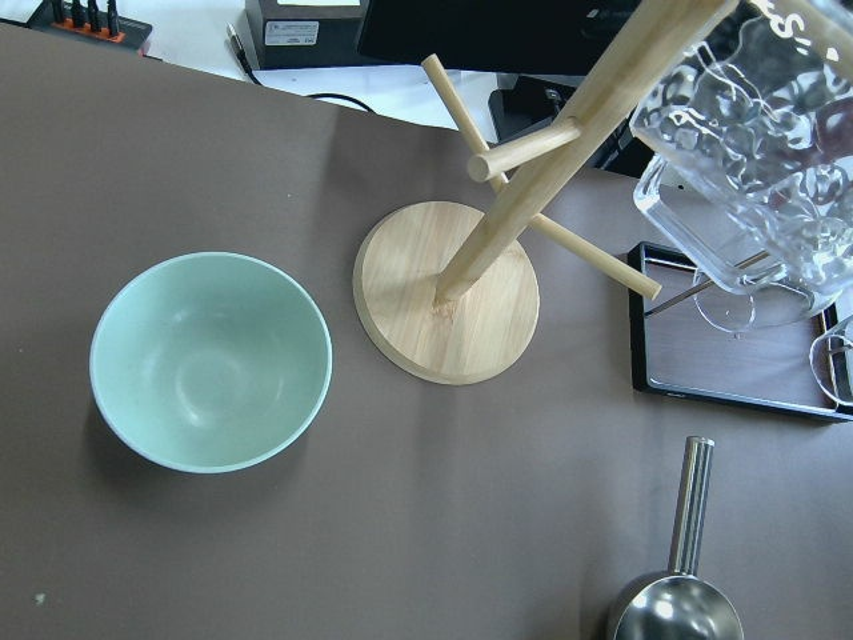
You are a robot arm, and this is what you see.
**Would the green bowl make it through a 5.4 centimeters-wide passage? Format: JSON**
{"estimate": false}

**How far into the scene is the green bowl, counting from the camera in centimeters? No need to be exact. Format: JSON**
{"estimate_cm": 40}

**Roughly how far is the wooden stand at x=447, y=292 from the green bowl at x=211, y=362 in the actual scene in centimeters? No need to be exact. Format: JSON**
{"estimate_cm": 17}

